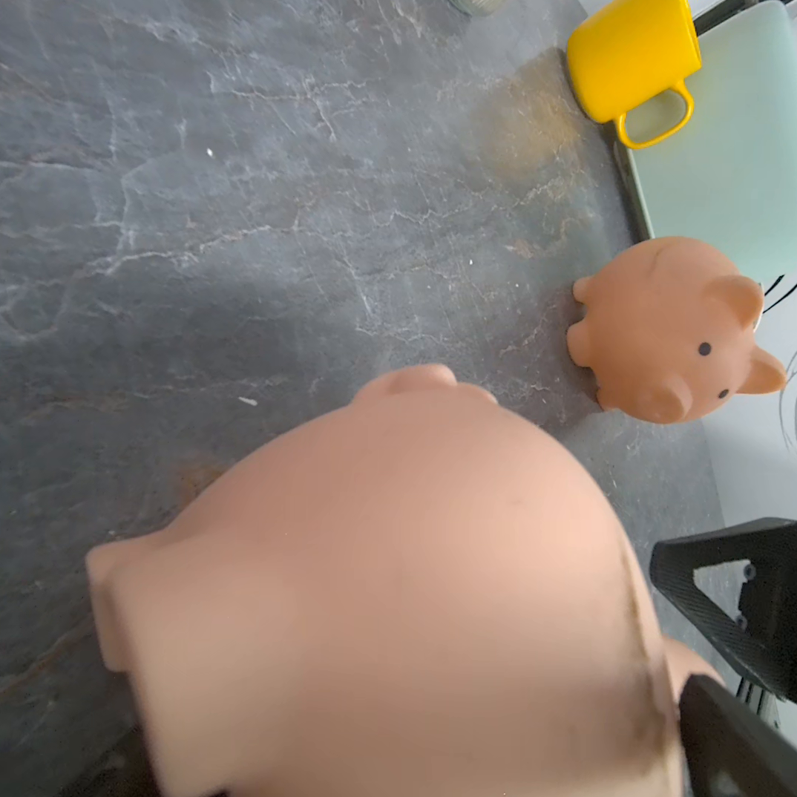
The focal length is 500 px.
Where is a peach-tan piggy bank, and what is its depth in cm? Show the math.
Position in the image: (664, 335)
Edge pixels: (639, 244), (698, 417)
Apparent size = √((698 − 639)² + (417 − 244)²) = 183 px
Actual size ≈ 10.9 cm
Depth = focal length × actual size / apparent size = 500 × 10.9 / 183 = 29.8 cm
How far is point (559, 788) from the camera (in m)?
0.068
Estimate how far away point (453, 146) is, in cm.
26.9
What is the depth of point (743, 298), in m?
0.279
